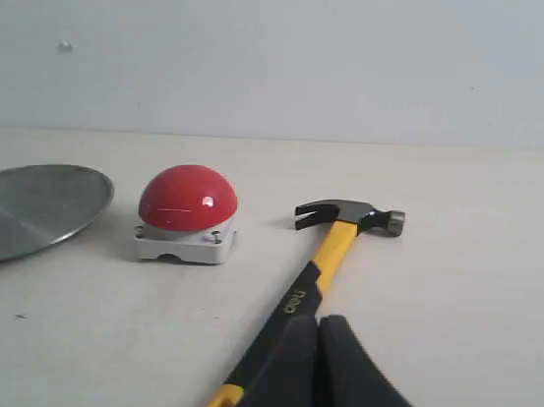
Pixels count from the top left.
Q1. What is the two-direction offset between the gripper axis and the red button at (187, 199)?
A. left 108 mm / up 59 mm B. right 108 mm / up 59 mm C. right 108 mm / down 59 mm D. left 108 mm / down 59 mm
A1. D

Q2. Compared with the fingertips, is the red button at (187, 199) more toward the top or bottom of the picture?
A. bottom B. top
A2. B

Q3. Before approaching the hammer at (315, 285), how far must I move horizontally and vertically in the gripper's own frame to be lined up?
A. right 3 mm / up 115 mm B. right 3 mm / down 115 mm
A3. B

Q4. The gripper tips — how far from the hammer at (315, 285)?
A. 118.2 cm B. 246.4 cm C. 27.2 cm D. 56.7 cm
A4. C

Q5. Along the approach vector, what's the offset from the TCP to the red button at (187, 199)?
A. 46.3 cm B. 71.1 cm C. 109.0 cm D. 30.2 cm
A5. D

